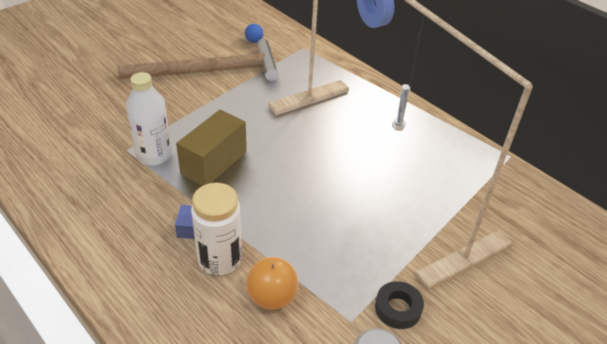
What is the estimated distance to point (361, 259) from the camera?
2.838ft

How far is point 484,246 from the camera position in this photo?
0.876m

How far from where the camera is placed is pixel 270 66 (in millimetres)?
1159

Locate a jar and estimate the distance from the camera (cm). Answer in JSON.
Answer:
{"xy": [217, 228], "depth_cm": 75.9}

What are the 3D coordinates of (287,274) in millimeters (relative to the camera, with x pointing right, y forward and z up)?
(-21, 769, -132)

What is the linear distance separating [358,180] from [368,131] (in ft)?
0.423

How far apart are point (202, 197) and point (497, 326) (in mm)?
423

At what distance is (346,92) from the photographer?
1.152m

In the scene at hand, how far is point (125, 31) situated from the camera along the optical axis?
4.180 feet

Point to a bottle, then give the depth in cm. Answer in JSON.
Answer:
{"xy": [148, 121], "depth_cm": 92.3}

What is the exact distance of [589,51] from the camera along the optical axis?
1.119 m

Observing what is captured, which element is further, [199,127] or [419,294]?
[199,127]

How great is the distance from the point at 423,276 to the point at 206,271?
0.300 metres

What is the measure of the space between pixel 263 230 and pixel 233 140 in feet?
0.533

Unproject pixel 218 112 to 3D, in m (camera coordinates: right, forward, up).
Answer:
(-0.139, 0.986, 0.098)

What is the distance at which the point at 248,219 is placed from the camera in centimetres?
91.0

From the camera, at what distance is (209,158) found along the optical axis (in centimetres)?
92.5

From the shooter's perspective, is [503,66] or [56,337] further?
[503,66]

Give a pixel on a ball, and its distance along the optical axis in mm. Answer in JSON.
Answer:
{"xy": [253, 33], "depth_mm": 1235}

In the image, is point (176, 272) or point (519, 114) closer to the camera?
point (519, 114)
